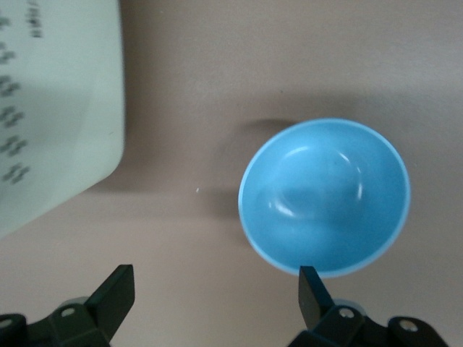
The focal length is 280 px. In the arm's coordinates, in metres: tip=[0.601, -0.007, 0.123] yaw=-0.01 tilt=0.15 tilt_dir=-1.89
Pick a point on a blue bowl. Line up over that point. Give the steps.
Blue bowl: pixel (323, 198)
Spot straight below the gripper: (229, 209)
Gap right in the picture ≈ 0.091 m
Gap up in the picture ≈ 0.015 m
Picture right, in the arm's axes = (cos(yaw), sin(yaw)) = (cos(-0.01), sin(-0.01)) = (1.000, -0.010)
Picture up, in the arm's axes = (-sin(yaw), cos(yaw)) = (0.010, 1.000)
Move = gap right × picture right + gap up × picture up = 0.091 × (1.000, -0.010) + 0.015 × (0.010, 1.000) = (0.091, 0.014) m
Goal = tip + move = (0.601, -0.007) + (0.091, 0.014) = (0.692, 0.007) m
Distance to move = √(0.091² + 0.014²) = 0.092 m
Lined up already (within 0.02 m)? 0.092 ≥ 0.02, so no
